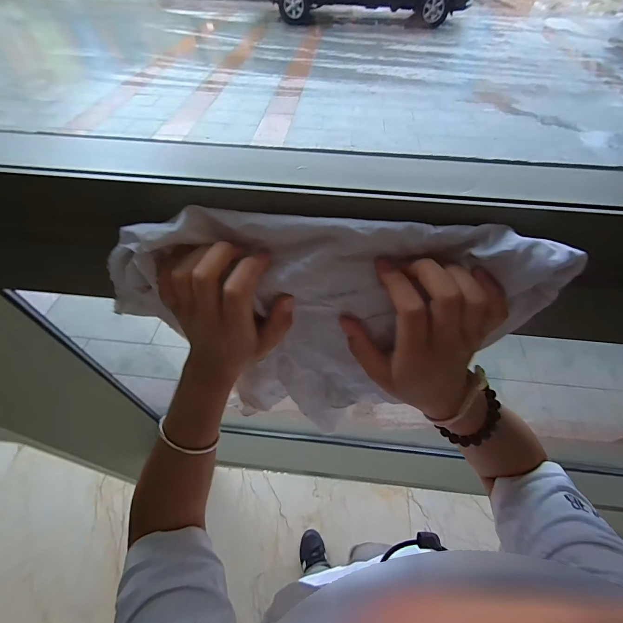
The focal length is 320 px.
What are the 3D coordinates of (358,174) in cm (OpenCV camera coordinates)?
(3.3, -9.5, 21.3)

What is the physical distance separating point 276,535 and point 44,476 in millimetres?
1109

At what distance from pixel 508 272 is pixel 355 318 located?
108mm

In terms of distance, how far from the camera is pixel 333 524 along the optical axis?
1.365 m

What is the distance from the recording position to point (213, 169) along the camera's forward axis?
0.222m

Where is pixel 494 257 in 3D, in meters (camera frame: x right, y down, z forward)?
(0.116, -0.035, 0.198)

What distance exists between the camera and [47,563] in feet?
4.598

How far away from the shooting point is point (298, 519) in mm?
1385

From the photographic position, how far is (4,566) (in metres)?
1.416

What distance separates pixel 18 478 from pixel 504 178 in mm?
2157

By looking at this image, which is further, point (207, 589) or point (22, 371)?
point (22, 371)

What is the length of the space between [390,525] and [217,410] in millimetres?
1381

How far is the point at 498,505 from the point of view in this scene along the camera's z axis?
332mm

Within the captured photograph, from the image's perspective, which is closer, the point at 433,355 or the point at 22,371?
the point at 433,355

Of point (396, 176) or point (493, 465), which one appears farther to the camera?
point (493, 465)

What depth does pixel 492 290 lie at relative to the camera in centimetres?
21.3

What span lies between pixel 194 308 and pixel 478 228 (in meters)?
0.204

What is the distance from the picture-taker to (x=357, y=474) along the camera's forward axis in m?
1.099

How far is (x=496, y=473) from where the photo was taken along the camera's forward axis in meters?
0.351

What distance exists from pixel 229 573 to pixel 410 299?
1.565 meters

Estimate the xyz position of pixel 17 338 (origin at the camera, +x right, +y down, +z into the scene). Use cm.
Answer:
(-56.4, 4.8, 62.9)

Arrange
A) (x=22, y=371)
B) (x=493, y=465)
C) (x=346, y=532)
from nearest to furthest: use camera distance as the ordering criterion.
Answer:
(x=493, y=465) < (x=22, y=371) < (x=346, y=532)

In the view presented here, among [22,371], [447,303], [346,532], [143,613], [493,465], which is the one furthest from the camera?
[346,532]
